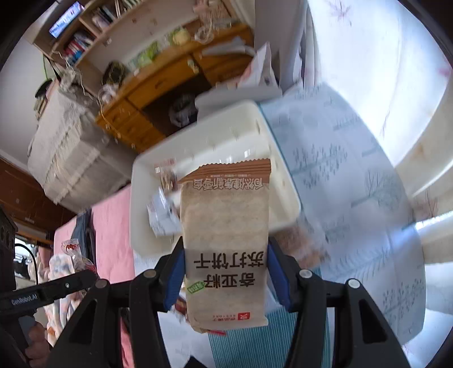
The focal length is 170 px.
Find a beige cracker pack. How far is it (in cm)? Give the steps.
Position in the image: (224, 198)
Opposite edges: (184, 245), (267, 243)
Apparent span = sqrt((267 - 184)**2 + (245 - 243)**2) = 83 px
Real span ~ 5.2 cm
Depth = focal length * real span / apparent span = 170 * 5.2 / 83 = 10.7 cm
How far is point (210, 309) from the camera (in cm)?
9.9
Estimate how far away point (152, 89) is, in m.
0.830
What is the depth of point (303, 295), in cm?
6.4
